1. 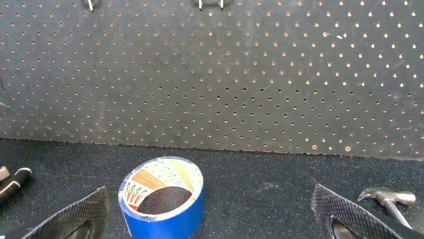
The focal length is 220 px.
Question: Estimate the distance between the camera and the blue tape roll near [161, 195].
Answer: Depth: 284 millimetres.

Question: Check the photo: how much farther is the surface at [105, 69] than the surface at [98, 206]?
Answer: Close to 244 millimetres.

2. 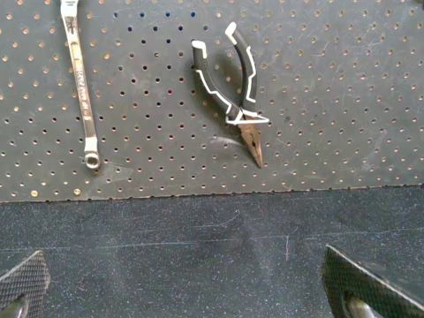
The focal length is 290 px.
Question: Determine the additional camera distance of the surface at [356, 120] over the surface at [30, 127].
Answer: Something like 68 millimetres.

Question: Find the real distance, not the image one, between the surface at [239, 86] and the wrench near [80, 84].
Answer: Straight line: 171 millimetres.

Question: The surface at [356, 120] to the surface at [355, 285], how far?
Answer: They're about 324 millimetres apart.

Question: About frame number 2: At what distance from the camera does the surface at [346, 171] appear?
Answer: I'd estimate 388 millimetres.

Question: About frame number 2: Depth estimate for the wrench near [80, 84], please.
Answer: The wrench near [80, 84] sits about 284 millimetres away.

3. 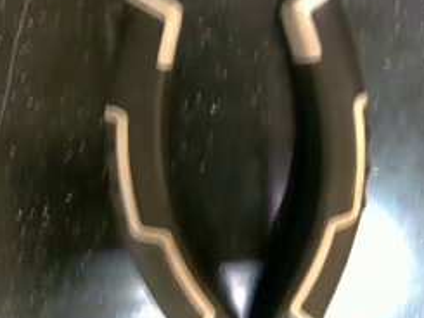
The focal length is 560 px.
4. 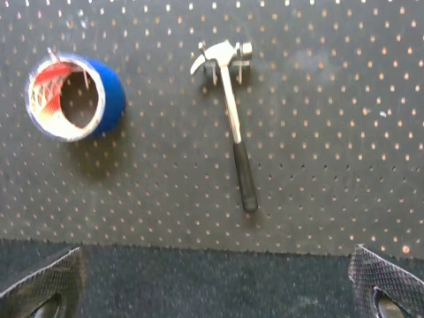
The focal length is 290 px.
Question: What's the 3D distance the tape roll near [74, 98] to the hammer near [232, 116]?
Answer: About 194 millimetres, straight-line.

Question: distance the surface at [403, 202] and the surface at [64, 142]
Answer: Somewhere around 420 millimetres.

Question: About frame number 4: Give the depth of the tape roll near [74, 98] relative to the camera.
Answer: The camera is 354 millimetres from the tape roll near [74, 98].

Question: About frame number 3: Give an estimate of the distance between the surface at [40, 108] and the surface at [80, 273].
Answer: Roughly 41 millimetres.

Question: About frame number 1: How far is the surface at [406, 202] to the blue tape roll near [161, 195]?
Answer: Somewhere around 299 millimetres.

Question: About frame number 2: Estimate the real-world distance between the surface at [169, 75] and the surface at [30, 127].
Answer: approx 164 millimetres

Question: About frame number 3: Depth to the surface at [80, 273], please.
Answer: The depth is 135 millimetres.

